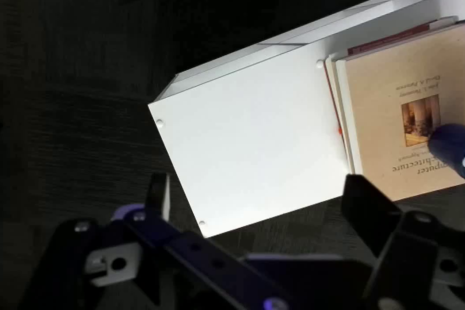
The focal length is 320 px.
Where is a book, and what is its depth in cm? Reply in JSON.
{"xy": [403, 85], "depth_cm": 46.9}
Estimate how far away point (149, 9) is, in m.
1.103
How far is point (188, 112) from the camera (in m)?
0.587
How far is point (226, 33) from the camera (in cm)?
112.1
